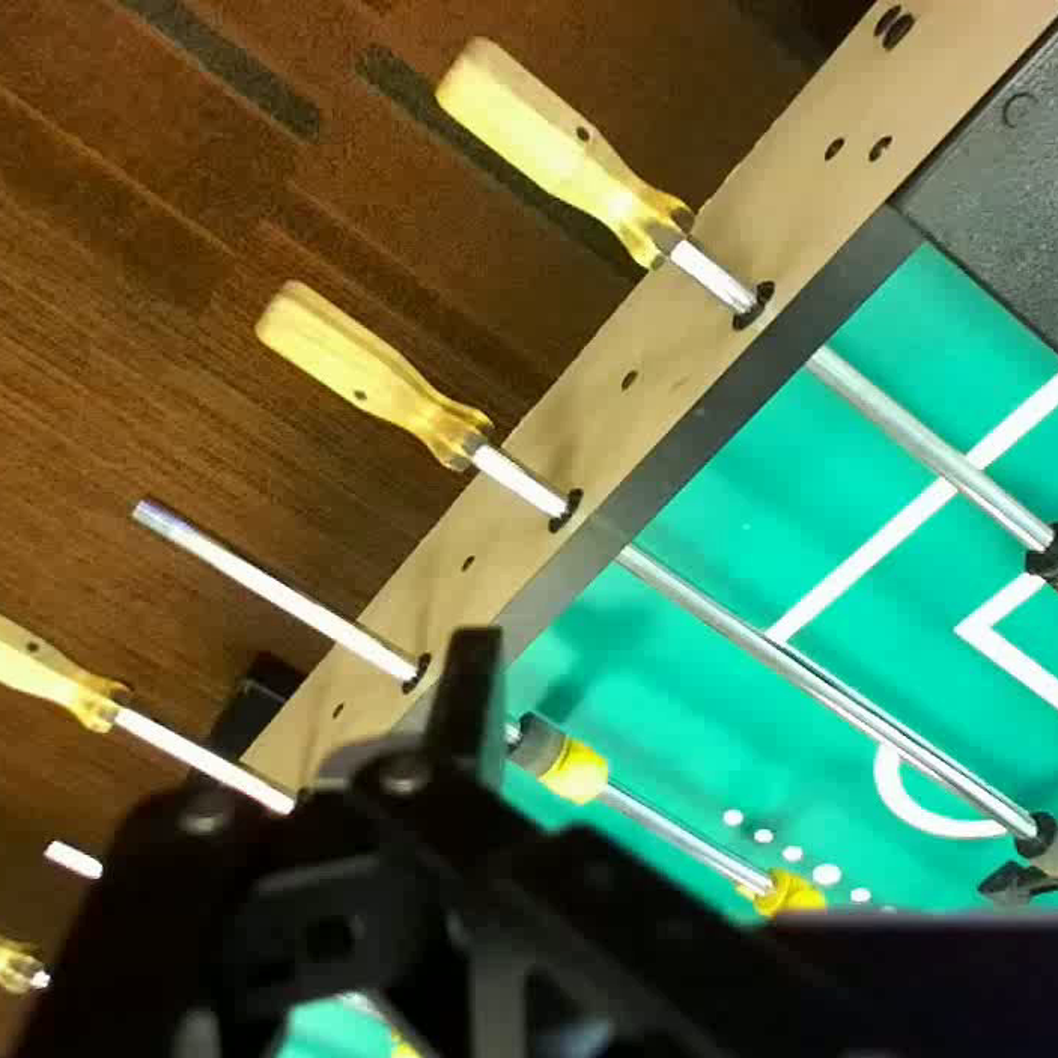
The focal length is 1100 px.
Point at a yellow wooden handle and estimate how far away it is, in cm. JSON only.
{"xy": [494, 95], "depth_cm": 46.9}
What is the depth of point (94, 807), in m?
2.00
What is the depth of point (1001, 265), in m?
0.47
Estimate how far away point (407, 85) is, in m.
1.30
